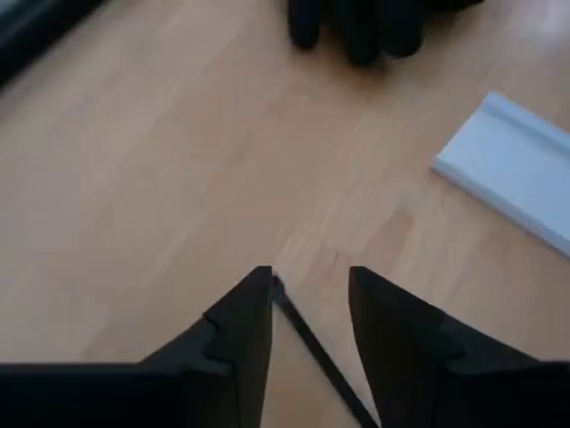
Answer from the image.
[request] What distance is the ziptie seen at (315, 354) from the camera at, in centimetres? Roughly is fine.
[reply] 13 cm
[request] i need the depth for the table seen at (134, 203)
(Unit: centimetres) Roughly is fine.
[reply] 16 cm
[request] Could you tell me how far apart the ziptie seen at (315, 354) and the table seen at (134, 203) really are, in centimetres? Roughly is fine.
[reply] 9 cm
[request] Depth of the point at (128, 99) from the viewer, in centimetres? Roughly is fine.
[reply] 19 cm
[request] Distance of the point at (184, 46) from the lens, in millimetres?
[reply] 202 mm
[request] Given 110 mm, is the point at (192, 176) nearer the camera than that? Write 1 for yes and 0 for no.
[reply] 0
